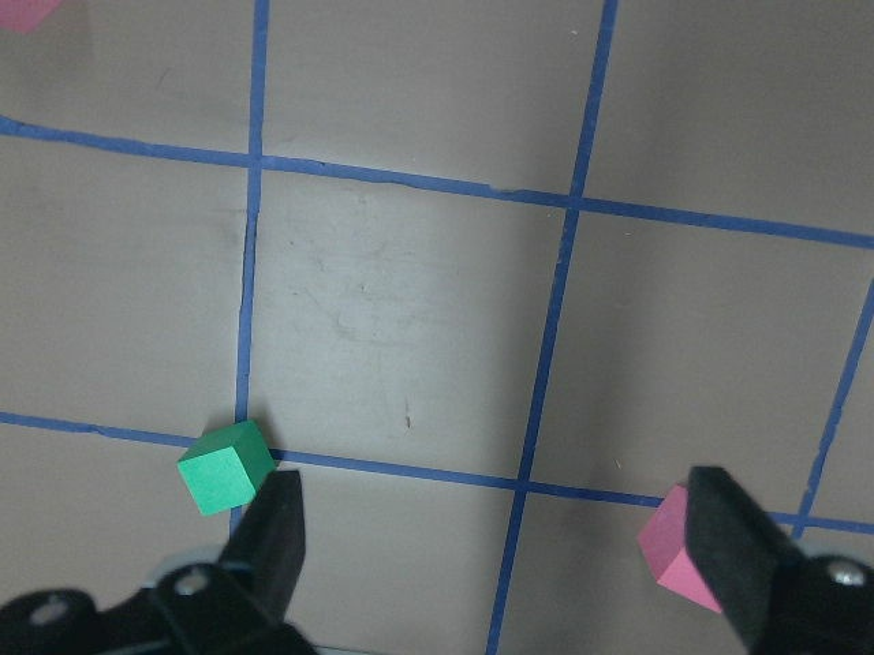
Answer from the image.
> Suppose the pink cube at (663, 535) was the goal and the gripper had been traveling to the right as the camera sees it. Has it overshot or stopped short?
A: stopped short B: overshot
A
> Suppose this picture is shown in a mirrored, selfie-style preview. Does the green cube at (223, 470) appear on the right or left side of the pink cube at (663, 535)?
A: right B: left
A
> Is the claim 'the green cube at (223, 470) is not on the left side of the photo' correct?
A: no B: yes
A
